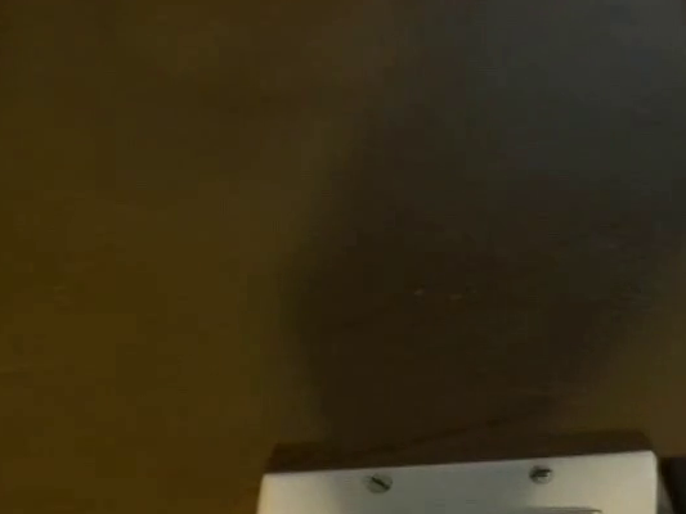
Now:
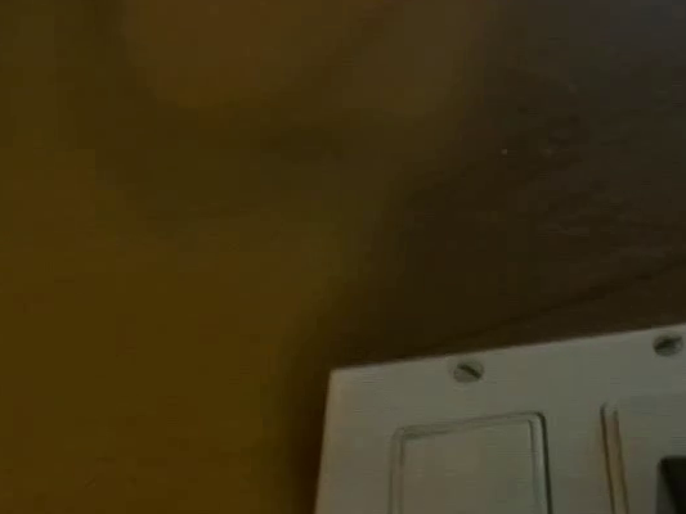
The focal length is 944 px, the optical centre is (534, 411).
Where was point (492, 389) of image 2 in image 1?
[397, 501]
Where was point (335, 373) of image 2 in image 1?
[267, 477]
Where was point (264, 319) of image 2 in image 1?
[206, 423]
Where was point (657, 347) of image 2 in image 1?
[532, 475]
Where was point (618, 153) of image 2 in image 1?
[513, 305]
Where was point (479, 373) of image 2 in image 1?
[387, 486]
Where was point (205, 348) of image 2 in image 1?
[153, 445]
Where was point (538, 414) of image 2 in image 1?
out of view
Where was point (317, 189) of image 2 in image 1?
[257, 311]
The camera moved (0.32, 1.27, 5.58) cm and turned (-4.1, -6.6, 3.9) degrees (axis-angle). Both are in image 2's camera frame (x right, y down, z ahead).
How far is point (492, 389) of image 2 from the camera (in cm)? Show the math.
Same point in image 1: (397, 501)
Lens distortion: small
Corrected for the turn = (397, 501) rotated by (4.1, 6.6, -3.9) degrees = (511, 438)
Shift in y = 438 − 389 = 49 px
Pixels from centre = 438 − 411 = 27 px
Depth = (focal length × move down − pixels from centre × move ahead) ÷ shift = (944 × 1.27 − 27 × 5.58) ÷ 49 = (1198.88 − 150.66) ÷ 49 = 1048.22 ÷ 49 = 21.4 cm
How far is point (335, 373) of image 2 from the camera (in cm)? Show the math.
Same point in image 1: (267, 477)
Lens distortion: small
Corrected for the turn = (267, 477) rotated by (4.1, 6.6, -3.9) degrees = (384, 422)
Shift in x = 384 − 335 = 49 px
Pixels from centre = 384 − 534 = -150 px
Depth = (focal length × move right − pixels from centre × move ahead) ÷ shift = (944 × 0.32 − (-150) × 5.58) ÷ 49 = (302.08 − (-837)) ÷ 49 = 1139.08 ÷ 49 = 23.2 cm
